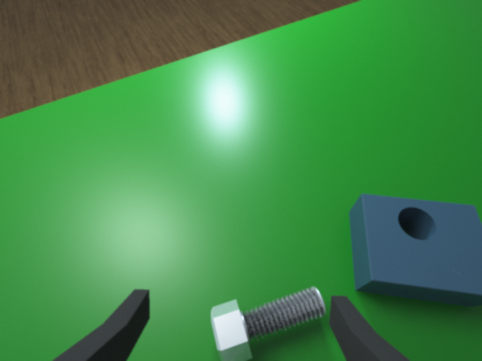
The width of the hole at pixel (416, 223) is 0.026 meters.
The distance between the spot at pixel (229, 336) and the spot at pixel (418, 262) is 0.134 meters.
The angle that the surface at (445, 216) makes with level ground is 0 deg.
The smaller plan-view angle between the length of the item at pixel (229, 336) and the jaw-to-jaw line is 19 deg.
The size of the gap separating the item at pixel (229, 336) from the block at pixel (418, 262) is 0.033 meters.
